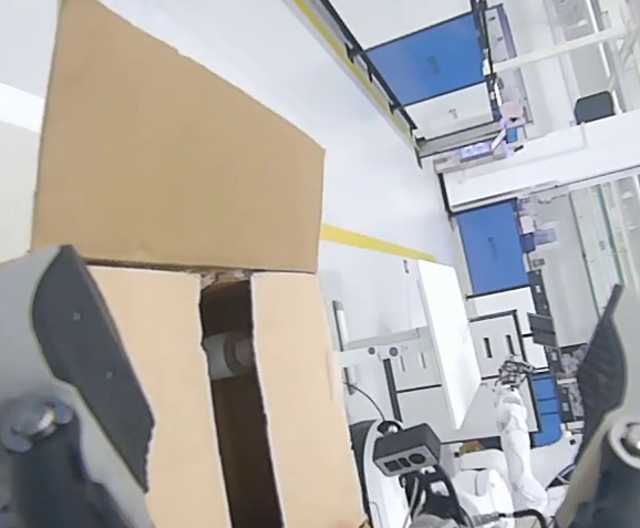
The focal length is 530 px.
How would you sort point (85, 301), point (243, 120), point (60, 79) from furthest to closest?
point (243, 120) → point (60, 79) → point (85, 301)

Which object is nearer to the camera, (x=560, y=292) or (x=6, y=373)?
(x=6, y=373)

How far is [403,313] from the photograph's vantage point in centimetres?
420.3

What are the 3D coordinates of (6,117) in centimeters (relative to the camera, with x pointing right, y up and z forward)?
(-24.5, 11.4, 41.6)

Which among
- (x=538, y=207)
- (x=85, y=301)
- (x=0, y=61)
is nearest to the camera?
(x=85, y=301)

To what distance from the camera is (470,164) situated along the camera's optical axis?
6.469 m

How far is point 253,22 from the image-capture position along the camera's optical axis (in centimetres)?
261.5

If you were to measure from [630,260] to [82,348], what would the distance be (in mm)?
7372

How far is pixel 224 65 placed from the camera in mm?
2247

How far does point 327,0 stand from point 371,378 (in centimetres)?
248.0

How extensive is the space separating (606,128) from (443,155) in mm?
1804

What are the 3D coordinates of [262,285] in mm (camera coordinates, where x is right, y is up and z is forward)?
(-43, -16, 411)

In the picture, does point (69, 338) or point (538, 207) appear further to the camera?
point (538, 207)

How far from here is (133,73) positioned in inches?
10.95

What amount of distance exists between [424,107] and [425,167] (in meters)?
1.132

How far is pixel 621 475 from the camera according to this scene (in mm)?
75

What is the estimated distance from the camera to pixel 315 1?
3578mm

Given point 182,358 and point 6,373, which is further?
point 182,358

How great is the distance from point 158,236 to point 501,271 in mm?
6774

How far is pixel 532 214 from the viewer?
6795 millimetres

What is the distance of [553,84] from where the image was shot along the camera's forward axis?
595.1 centimetres

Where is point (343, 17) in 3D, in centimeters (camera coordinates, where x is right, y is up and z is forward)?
(17.0, 174.5, 370.7)

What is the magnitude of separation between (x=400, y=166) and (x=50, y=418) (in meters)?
5.279
